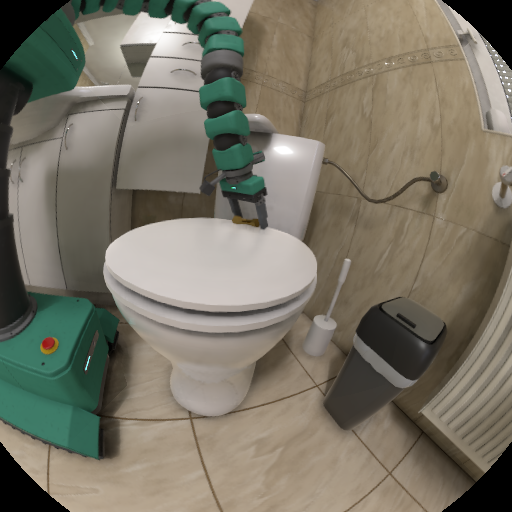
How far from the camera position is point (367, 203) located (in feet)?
1.997

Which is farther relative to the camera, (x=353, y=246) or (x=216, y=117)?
(x=353, y=246)

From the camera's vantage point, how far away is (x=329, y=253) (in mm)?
800

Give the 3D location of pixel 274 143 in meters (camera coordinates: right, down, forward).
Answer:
(0.062, -0.374, 0.556)

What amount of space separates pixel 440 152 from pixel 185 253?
71.3 cm

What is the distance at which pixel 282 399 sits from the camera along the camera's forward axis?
17.71 inches

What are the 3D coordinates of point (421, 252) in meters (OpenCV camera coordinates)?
(0.494, -0.010, 0.418)

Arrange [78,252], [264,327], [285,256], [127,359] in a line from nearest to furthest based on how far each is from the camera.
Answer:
[264,327] → [285,256] → [127,359] → [78,252]

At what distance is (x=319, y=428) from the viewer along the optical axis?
350 mm

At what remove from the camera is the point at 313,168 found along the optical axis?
0.558m

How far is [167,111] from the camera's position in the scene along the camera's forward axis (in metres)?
0.478

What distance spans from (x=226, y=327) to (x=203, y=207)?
0.888 metres

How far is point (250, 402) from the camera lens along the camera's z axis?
428 millimetres

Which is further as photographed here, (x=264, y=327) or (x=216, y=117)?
(x=216, y=117)

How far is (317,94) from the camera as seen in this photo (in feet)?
2.605

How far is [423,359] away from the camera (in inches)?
8.10

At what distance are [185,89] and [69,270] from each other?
0.815 m

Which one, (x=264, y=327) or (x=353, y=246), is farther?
(x=353, y=246)

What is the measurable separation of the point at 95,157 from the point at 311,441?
1070 millimetres

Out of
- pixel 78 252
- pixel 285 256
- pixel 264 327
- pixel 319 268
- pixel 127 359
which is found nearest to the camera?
pixel 264 327

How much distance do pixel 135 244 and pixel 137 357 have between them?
0.483 m

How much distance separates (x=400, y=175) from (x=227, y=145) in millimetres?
557

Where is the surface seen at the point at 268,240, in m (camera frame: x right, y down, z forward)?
(0.024, -0.030, 0.364)
